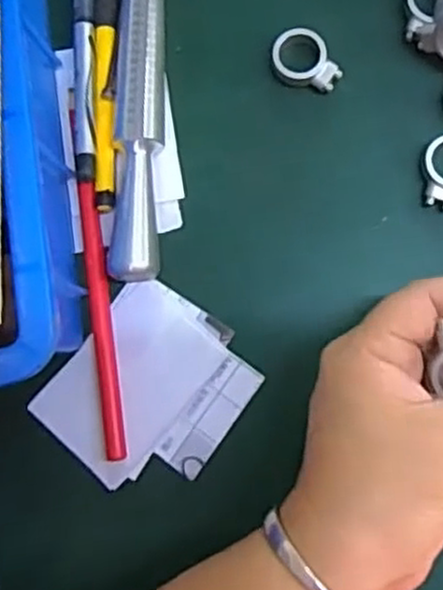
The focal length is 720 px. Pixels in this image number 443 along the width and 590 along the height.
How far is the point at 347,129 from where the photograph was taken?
0.327m

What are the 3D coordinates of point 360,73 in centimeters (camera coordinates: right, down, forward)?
(6.6, -10.5, 32.7)

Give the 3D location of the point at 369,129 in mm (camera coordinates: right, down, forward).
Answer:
(69, -77, 326)

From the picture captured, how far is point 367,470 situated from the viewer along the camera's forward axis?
0.765 feet

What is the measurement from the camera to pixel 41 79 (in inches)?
12.79

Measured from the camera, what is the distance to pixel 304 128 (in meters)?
0.330

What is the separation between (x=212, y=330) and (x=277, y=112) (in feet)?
0.349

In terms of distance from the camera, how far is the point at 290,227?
1.076ft

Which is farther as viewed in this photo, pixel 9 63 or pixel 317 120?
pixel 317 120

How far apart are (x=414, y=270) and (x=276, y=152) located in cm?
8.4

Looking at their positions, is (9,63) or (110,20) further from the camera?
(110,20)

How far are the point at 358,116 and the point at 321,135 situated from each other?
19 millimetres

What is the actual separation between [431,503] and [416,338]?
56 mm

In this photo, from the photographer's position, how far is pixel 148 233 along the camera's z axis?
317mm

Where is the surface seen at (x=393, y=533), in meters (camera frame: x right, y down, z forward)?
(0.055, 0.075, 0.230)

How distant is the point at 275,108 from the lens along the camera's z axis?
332 millimetres

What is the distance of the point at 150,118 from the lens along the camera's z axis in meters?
0.321

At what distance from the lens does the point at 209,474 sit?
319 millimetres

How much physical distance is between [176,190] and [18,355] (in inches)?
4.75

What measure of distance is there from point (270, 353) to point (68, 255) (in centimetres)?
10.0
